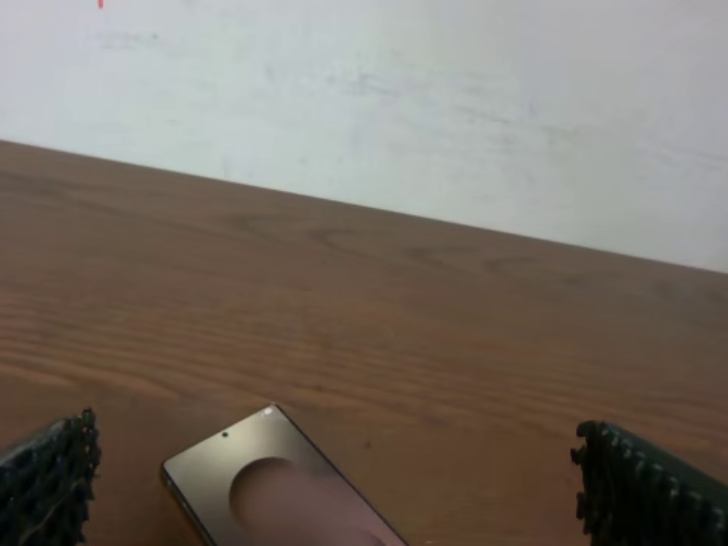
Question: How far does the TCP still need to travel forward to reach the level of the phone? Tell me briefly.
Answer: Something like 10.7cm.

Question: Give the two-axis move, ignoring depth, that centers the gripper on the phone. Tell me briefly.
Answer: Just 4.4cm to the left and 14.2cm down.

